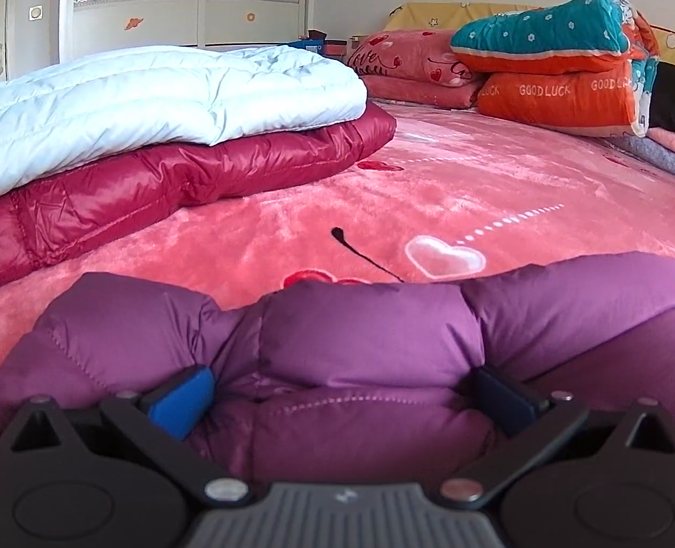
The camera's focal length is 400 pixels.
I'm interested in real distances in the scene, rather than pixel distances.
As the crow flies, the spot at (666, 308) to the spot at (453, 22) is 75.3 inches.
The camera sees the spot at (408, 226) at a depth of 12.6 inches.
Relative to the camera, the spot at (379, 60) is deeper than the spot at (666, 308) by 51.8 inches.
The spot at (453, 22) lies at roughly 61.1 inches from the camera.
